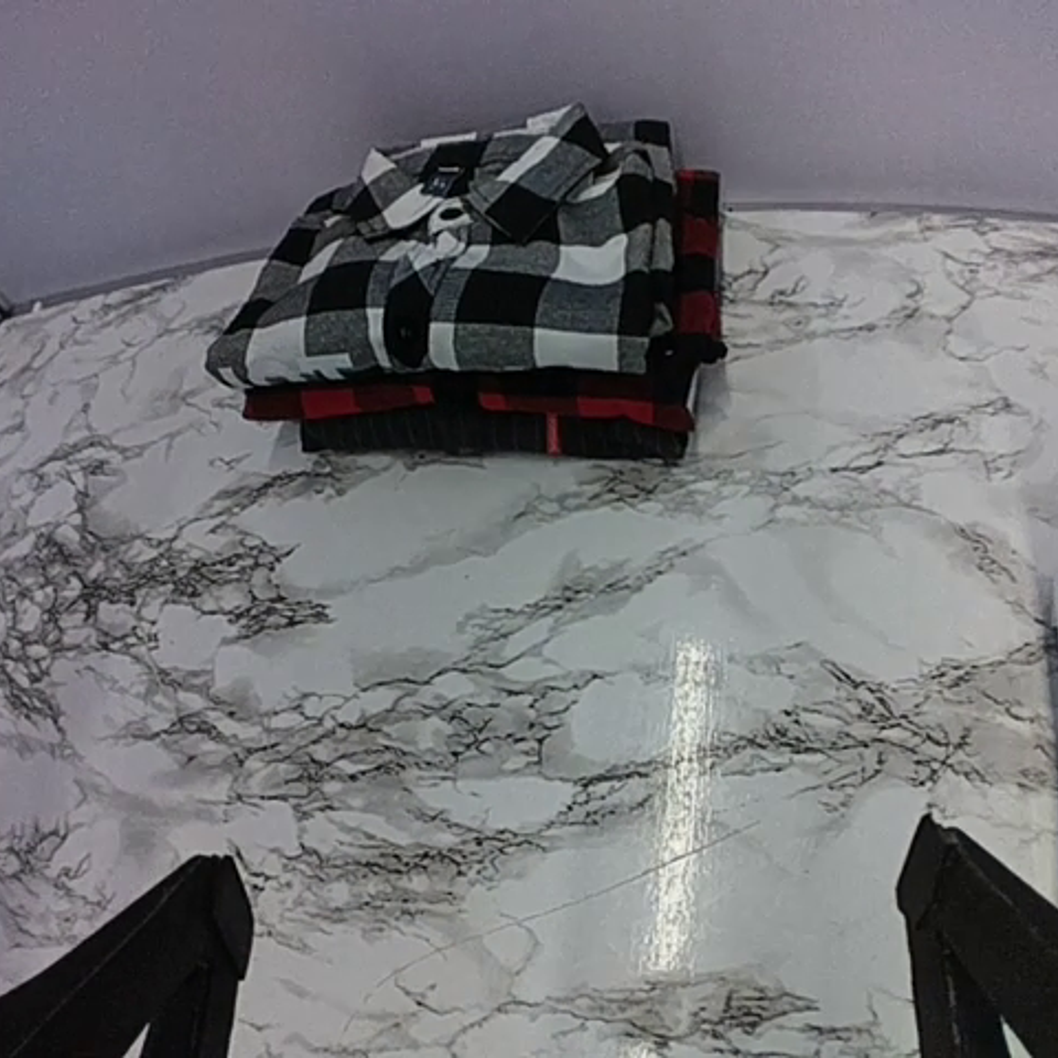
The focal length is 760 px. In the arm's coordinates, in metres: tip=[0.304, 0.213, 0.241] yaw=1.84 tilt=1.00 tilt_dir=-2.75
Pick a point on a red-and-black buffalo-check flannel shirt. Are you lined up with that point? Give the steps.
Red-and-black buffalo-check flannel shirt: pixel (651, 397)
Spot straight below the gripper: (661, 920)
Error right in the image ~ 0.014 m
Error up in the image ~ 0.236 m
Image right, in the arm's axes = (cos(yaw), sin(yaw)) = (cos(1.84), sin(1.84)) = (-0.266, 0.964)
Image up, in the arm's axes = (-sin(yaw), cos(yaw)) = (-0.964, -0.266)
Move = error right * image right + error up * image up = 0.014 * (-0.266, 0.964) + 0.236 * (-0.964, -0.266) = (-0.231, -0.049) m
Target = tip + move = (0.304, 0.213) + (-0.231, -0.049) = (0.073, 0.164) m
Distance to move = sqrt((-0.231)**2 + (-0.049)**2) = 0.236 m
Lined up (within 0.02 m)? 0.236 >= 0.02, so no
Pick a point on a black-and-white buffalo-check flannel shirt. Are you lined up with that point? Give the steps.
Black-and-white buffalo-check flannel shirt: pixel (514, 247)
Spot straight below the gripper: (661, 920)
Error right in the image ~ -0.046 m
Error up in the image ~ 0.312 m
Image right, in the arm's axes = (cos(yaw), sin(yaw)) = (cos(1.84), sin(1.84)) = (-0.266, 0.964)
Image up, in the arm's axes = (-sin(yaw), cos(yaw)) = (-0.964, -0.266)
Move = error right * image right + error up * image up = -0.046 * (-0.266, 0.964) + 0.312 * (-0.964, -0.266) = (-0.289, -0.127) m
Target = tip + move = (0.304, 0.213) + (-0.289, -0.127) = (0.015, 0.086) m
Distance to move = sqrt((-0.289)**2 + (-0.127)**2) = 0.316 m
Lined up (within 0.02 m)? 0.316 >= 0.02, so no
